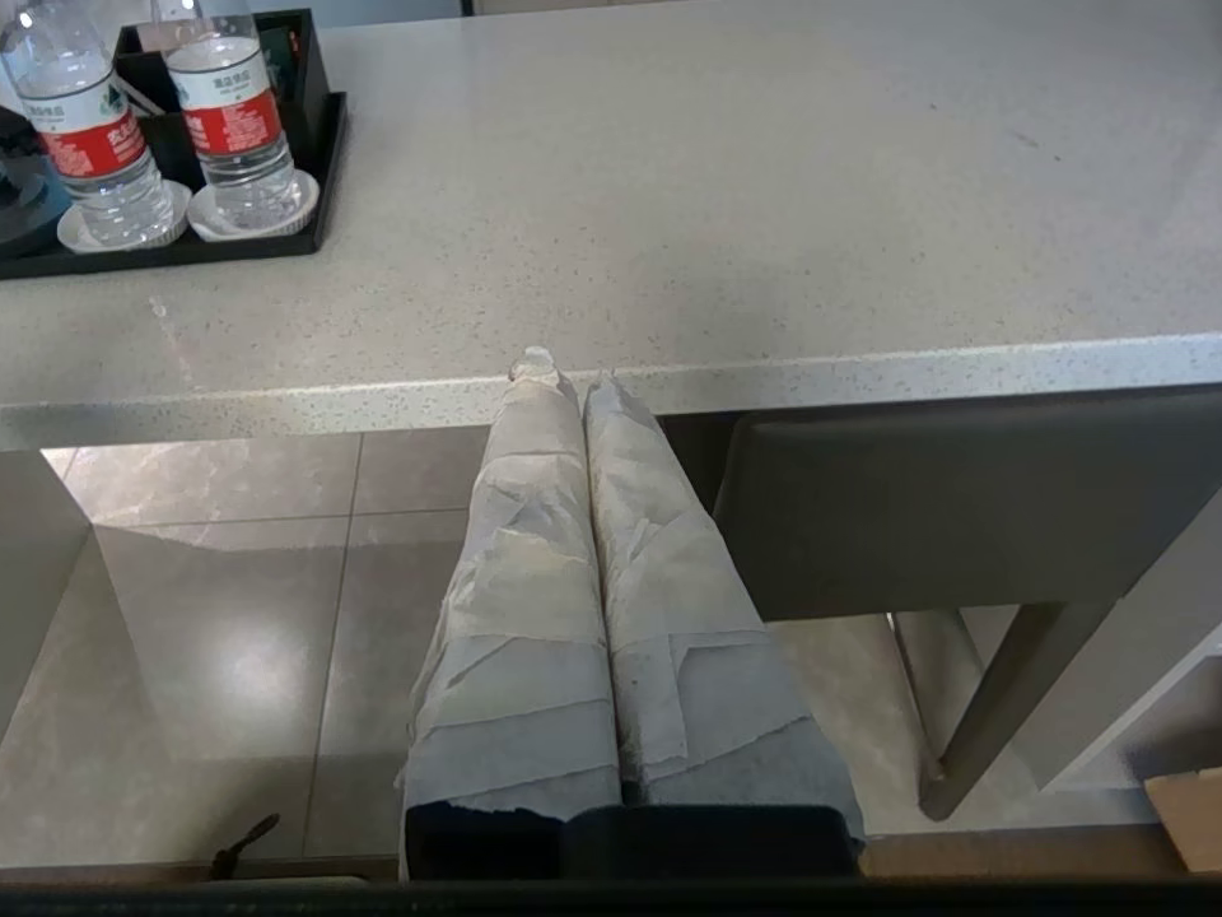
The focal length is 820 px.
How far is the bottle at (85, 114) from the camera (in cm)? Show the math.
True span: about 5.9 cm
Edge pixels: (41, 134), (125, 98)
Apparent span = sqrt((125 - 41)^2 + (134 - 98)^2) = 91 px
Depth = focal length * true span / apparent span = 820 * 5.9 / 91 = 53.2 cm
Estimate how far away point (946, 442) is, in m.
0.560
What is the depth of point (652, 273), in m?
0.532
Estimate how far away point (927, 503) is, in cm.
61.5
